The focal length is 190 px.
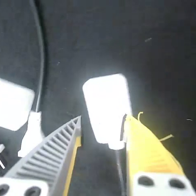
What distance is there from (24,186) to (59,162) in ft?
0.064

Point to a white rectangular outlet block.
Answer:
[106,104]

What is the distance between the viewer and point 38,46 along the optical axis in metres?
0.142

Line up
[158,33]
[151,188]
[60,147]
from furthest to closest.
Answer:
[158,33] > [60,147] > [151,188]

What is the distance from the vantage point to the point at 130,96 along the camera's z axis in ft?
0.489

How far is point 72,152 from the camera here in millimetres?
99

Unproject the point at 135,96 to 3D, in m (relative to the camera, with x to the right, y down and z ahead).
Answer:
(0.030, -0.001, 0.149)

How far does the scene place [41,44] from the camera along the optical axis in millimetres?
141

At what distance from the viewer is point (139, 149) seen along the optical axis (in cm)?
9.2

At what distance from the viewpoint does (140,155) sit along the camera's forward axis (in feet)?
0.290

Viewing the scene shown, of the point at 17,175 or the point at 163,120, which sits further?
the point at 163,120

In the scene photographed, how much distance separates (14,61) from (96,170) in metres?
0.114

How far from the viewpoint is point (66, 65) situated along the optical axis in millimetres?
145

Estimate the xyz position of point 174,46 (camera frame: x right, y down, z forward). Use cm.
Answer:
(5.8, -3.9, 14.0)

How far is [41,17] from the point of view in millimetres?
137

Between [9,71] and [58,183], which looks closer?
[58,183]

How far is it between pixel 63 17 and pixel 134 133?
98 millimetres

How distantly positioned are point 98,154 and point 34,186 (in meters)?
0.098
